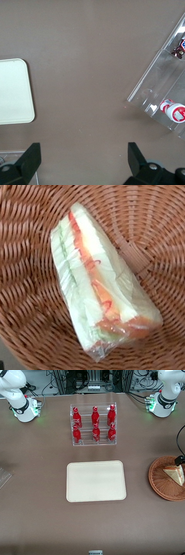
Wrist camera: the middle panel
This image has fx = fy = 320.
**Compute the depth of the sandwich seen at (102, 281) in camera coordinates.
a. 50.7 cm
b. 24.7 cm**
b

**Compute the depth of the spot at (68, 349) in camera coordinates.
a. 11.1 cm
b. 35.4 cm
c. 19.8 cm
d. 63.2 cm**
b

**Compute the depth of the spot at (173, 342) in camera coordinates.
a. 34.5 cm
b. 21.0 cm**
a

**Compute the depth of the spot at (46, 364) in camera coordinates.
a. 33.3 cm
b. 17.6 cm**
a

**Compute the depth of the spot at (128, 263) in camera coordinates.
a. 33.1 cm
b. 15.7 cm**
a

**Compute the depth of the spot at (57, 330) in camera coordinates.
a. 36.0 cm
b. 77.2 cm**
a

